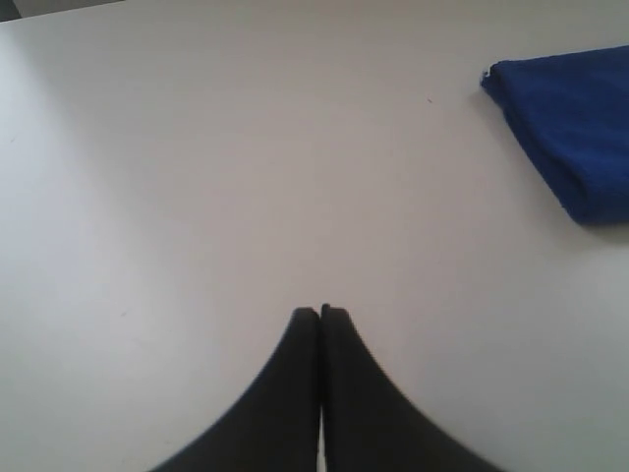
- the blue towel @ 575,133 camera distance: 330 mm.
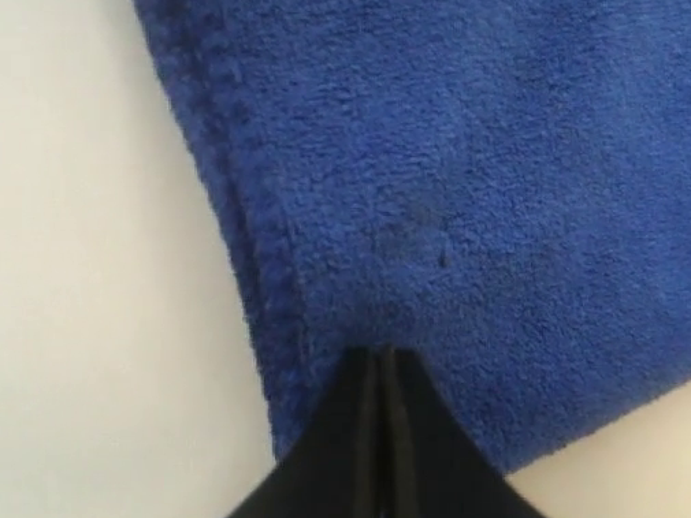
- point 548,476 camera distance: 148 mm.
